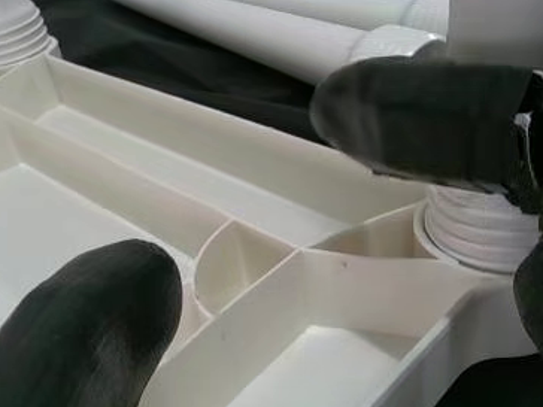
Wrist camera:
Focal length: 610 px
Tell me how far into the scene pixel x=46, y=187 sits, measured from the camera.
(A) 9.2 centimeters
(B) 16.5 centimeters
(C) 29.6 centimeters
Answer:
(C) 29.6 centimeters
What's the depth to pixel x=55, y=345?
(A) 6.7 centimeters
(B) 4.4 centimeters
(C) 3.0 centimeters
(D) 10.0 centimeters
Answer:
(A) 6.7 centimeters
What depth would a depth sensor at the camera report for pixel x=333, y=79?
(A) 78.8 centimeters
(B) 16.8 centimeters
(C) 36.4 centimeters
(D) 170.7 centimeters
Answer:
(B) 16.8 centimeters
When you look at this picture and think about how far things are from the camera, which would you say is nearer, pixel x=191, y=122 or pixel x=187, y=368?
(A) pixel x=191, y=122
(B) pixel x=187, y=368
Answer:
(B) pixel x=187, y=368
